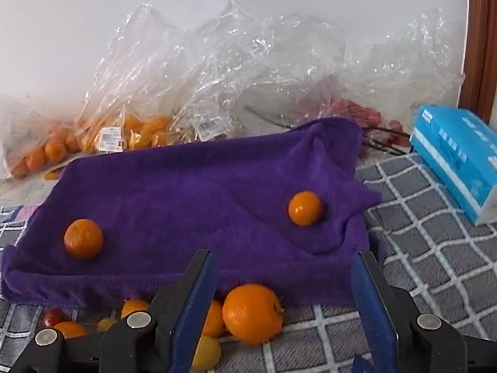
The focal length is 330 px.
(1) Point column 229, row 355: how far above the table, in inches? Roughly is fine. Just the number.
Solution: 0
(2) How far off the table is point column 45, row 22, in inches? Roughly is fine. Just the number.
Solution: 9
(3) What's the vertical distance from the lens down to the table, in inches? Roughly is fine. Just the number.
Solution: 9
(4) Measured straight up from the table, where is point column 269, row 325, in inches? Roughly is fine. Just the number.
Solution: 1
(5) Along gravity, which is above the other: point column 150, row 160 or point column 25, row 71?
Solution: point column 25, row 71
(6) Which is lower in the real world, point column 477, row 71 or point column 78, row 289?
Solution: point column 78, row 289
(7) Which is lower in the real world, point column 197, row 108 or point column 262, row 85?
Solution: point column 197, row 108
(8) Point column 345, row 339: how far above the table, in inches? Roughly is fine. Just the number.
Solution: 0
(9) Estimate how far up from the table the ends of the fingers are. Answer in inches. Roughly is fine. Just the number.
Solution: 5
